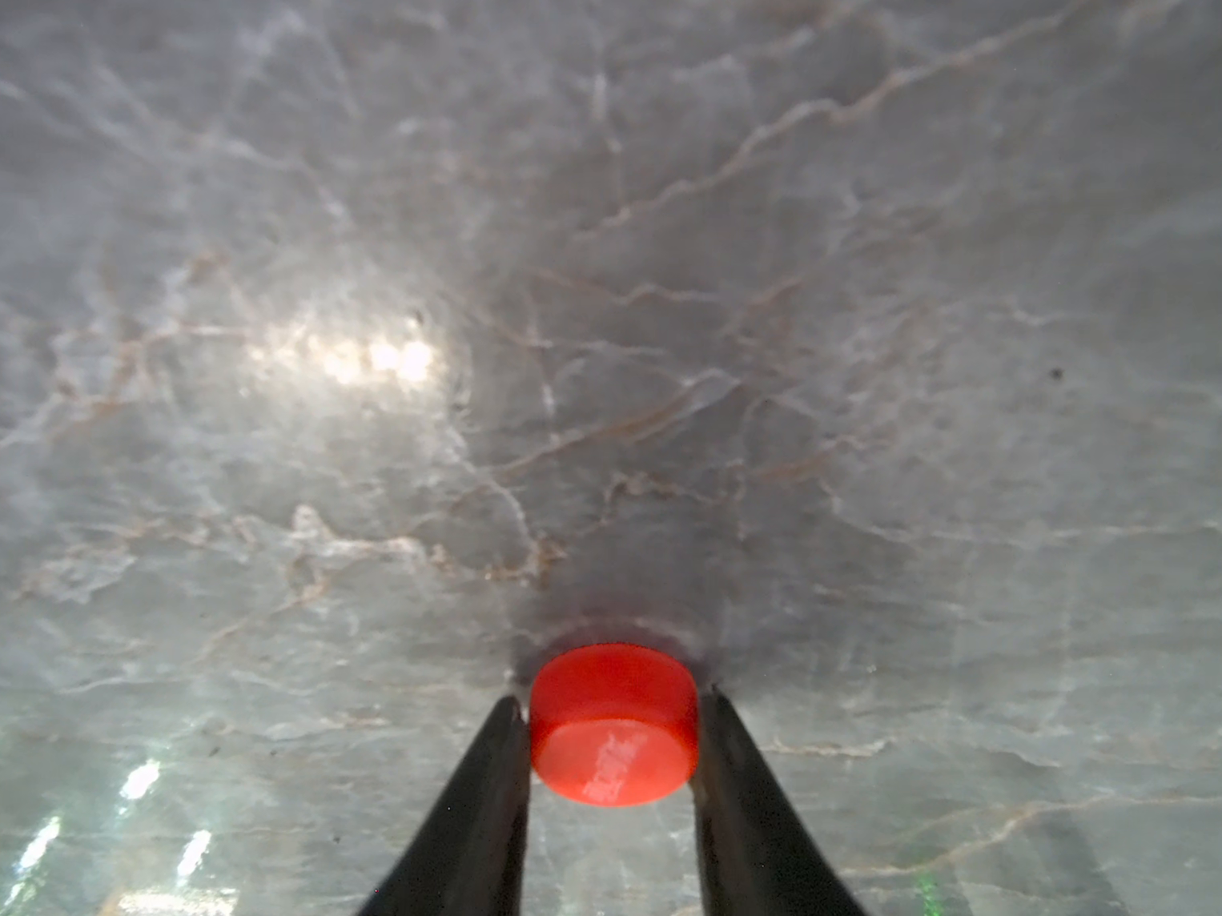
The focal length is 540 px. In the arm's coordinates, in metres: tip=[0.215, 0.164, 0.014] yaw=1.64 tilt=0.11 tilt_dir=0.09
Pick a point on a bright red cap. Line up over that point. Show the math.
Bright red cap: pixel (616, 697)
Where the gripper would land: (610, 732)
Error right in the image: about 0.000 m
Error up in the image: about 0.016 m
Image right, in the arm's axes = (cos(yaw), sin(yaw)) = (cos(1.64), sin(1.64)) = (-0.069, 0.998)
Image up, in the arm's axes = (-sin(yaw), cos(yaw)) = (-0.998, -0.069)
Move = error right * image right + error up * image up = 0.000 * (-0.069, 0.998) + 0.016 * (-0.998, -0.069) = (-0.016, -0.001) m
Target = tip + move = (0.215, 0.164) + (-0.016, -0.001) = (0.199, 0.163) m
Length of the move = sqrt((-0.016)^2 + (-0.001)^2) = 0.016 m
Lined up already (within 0.02 m)? 0.016 < 0.02, so yes
